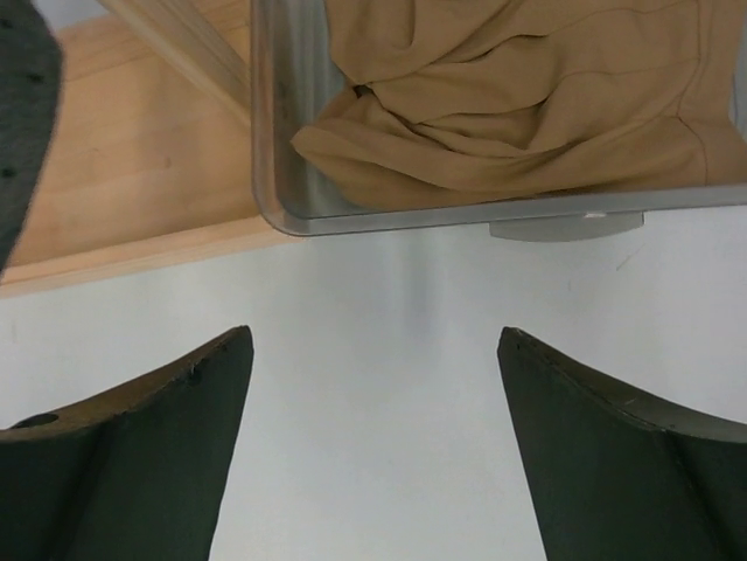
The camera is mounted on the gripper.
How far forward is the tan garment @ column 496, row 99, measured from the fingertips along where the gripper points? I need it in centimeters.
21.7 centimeters
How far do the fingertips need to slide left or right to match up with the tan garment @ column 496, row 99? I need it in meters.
Right 0.083 meters
